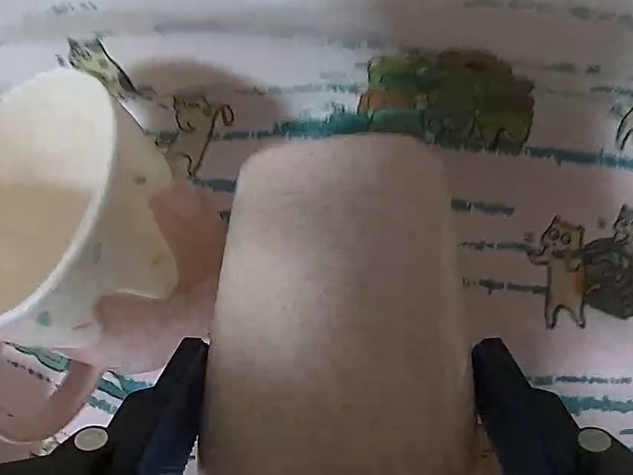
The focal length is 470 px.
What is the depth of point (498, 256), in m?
0.175
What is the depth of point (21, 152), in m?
0.130
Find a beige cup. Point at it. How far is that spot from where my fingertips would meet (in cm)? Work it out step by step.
Where the fingertips would meet: at (346, 352), depth ≈ 12.9 cm
Beige cup: at (339, 319), depth ≈ 10.6 cm
Ahead = object depth − fingertip depth = 10.6 − 12.9 = -2.3 cm
Right of the fingertips ≈ -0.2 cm
Down from the fingertips ≈ -1.5 cm
Distance = √(ahead² + right² + down²) = √((-2.3)² + (-0.2)² + (-1.5)²) = 2.8 cm
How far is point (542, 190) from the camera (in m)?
0.182
